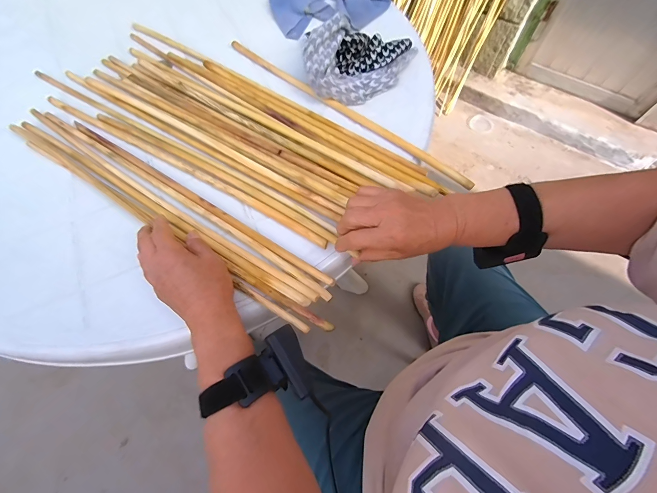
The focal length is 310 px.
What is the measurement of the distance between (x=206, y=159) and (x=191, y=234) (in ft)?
0.402

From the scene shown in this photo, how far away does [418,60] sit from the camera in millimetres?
520

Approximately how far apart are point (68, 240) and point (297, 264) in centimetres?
28.8

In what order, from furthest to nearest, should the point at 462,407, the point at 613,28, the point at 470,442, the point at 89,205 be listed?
1. the point at 613,28
2. the point at 89,205
3. the point at 462,407
4. the point at 470,442

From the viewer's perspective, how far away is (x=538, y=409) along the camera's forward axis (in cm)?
20.9

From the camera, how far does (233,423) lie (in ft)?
0.831

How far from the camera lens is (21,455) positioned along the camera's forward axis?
2.844 ft

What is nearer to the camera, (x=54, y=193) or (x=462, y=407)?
(x=462, y=407)

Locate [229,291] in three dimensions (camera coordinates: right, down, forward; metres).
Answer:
(-0.101, 0.046, 0.321)

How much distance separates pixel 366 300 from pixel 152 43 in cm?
85.3

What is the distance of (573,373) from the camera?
0.211 metres

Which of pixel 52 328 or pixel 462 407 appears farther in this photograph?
pixel 52 328

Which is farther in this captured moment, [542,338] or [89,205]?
[89,205]

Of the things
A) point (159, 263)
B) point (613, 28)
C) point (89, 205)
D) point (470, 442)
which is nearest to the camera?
point (470, 442)

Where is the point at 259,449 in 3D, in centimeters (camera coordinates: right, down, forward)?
(-5.4, 15.7, 24.4)

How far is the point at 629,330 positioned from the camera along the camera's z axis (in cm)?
22.0

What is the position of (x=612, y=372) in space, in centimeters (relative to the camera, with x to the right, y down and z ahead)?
(17.3, 7.6, 19.2)

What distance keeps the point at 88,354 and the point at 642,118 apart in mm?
1766

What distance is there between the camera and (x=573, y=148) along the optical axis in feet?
4.130

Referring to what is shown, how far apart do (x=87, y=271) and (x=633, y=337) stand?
0.511 metres

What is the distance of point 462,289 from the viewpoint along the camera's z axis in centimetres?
55.7

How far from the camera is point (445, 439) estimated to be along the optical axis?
22.1 cm

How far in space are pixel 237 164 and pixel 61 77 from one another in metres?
0.346
